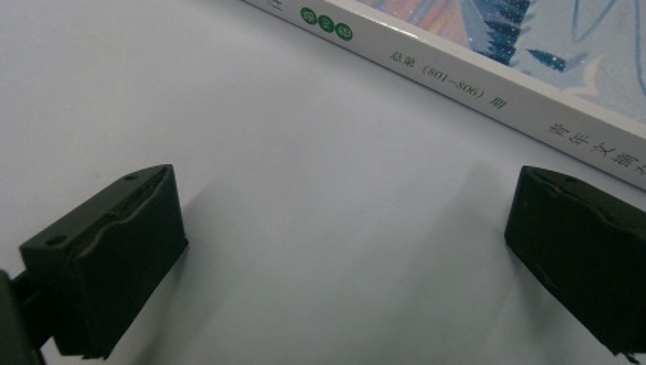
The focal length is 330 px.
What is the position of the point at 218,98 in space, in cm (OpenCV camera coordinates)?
(-3.5, -2.9, 11.3)

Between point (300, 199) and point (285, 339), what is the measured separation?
3.8cm

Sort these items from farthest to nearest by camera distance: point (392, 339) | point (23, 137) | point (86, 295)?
1. point (23, 137)
2. point (392, 339)
3. point (86, 295)

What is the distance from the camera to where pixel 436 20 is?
4.98 inches

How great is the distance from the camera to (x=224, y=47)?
0.122m

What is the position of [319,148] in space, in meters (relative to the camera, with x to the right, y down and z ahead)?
(-0.001, -0.011, 0.106)

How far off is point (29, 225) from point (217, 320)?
6.2 cm

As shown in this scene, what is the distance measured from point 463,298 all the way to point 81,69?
0.147 m

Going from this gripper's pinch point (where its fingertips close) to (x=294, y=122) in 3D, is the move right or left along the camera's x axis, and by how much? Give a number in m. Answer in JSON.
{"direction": "left", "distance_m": 0.019}

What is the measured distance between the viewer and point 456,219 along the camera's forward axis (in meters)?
0.097

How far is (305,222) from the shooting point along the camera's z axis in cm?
9.6

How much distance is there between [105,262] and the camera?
0.184 ft

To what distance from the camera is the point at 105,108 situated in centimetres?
11.1

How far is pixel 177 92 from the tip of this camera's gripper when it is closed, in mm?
71

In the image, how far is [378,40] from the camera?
0.111 meters

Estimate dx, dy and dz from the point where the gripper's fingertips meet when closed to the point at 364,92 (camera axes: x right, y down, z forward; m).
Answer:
(0.005, -0.038, 0.003)

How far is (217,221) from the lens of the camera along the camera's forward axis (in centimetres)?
9.6

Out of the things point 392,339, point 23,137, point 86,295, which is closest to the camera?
point 86,295

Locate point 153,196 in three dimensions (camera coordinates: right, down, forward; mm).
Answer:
(-35, 3, 68)

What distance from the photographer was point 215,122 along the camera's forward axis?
0.109m

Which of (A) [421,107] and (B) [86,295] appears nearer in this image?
(B) [86,295]

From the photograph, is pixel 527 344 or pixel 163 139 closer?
pixel 527 344

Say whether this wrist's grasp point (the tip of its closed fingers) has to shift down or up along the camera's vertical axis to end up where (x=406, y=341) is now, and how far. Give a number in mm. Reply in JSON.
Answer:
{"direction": "down", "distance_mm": 35}

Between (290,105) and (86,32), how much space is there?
8.6 cm

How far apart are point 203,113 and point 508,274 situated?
106 mm

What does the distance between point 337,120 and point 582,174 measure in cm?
7.5
